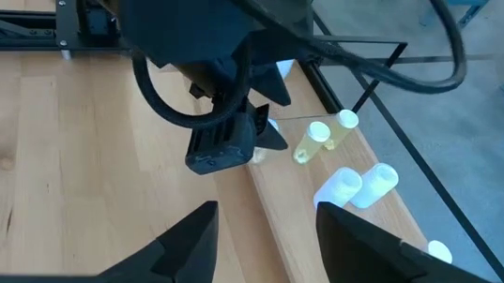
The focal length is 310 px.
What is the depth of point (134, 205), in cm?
37.5
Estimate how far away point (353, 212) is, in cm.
38.4
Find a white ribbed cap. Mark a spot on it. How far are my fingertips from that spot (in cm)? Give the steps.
Where the fingertips would meet: at (267, 218), depth ≈ 10.9 cm
White ribbed cap: at (318, 130), depth ≈ 36.6 cm
Forward = object depth - fingertip depth = 36.6 - 10.9 = 25.7 cm
Right of the fingertips ≈ 8.6 cm
Down from the fingertips ≈ -6.1 cm
Distance = √(forward² + right² + down²) = √(25.7² + 8.6² + (-6.1)²) = 27.8 cm
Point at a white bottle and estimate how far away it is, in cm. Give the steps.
Pixel: (381, 178)
Edges: (351, 203), (393, 168)
Span in the image = √((393 - 351)² + (203 - 168)²) = 55 px
True span ≈ 6.6 cm
Depth = focal length × true span / span in the image = 310 × 6.6 / 55 = 37.2 cm
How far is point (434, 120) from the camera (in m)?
2.040
